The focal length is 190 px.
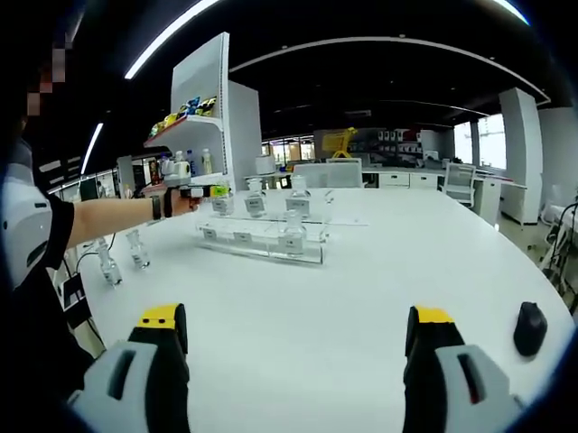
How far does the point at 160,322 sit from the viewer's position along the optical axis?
67mm

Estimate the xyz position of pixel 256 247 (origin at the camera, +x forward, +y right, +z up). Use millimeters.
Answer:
(400, -87, -66)

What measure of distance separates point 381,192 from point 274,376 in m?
0.975

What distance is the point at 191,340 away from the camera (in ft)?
0.592

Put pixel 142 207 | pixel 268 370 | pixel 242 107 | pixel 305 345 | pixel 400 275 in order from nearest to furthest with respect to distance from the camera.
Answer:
pixel 268 370 → pixel 305 345 → pixel 400 275 → pixel 142 207 → pixel 242 107

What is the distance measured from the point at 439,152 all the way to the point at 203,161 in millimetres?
5488

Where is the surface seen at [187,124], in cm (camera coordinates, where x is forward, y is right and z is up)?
(91.6, -66.1, 56.4)

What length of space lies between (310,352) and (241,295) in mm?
149

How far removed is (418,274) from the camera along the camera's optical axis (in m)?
0.273

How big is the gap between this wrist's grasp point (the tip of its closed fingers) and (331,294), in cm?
15.8

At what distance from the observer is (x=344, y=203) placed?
2.575 ft

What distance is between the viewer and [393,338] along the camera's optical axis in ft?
0.552

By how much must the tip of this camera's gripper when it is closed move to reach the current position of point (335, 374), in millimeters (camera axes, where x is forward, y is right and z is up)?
(12, 28, -103)

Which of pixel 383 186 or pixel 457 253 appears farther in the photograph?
pixel 383 186

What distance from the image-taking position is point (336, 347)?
17.4cm

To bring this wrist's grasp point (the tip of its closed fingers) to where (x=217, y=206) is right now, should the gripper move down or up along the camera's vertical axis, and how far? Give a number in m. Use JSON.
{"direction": "up", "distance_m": 0.085}

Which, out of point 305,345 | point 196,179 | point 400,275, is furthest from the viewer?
point 196,179

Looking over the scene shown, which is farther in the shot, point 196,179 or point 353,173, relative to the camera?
point 353,173

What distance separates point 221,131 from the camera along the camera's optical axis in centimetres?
111.6

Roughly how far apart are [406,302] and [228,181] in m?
1.230

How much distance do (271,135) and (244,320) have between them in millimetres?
5949

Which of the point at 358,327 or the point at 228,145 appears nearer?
the point at 358,327

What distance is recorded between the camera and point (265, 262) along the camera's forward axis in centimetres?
37.4

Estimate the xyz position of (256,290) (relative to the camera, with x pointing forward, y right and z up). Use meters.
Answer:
(0.289, -0.066, -0.121)

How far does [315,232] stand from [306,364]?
245 millimetres

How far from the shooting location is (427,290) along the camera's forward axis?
0.229 metres

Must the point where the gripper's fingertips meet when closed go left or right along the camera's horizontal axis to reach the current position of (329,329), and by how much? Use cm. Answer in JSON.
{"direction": "right", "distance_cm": 2.9}
